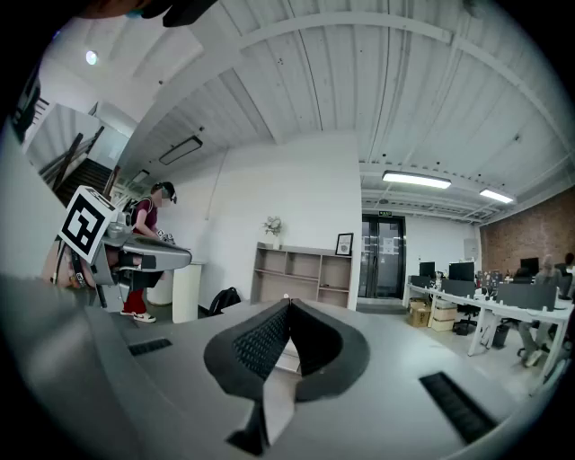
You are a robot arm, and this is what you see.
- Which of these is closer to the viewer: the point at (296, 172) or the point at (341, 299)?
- the point at (341, 299)
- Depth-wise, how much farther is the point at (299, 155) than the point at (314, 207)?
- 0.7 feet
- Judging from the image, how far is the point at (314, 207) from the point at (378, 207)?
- 9.1 feet
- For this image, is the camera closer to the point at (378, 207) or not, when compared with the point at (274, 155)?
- nope
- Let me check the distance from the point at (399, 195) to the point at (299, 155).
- 8.2 feet
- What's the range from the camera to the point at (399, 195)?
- 8.2 feet
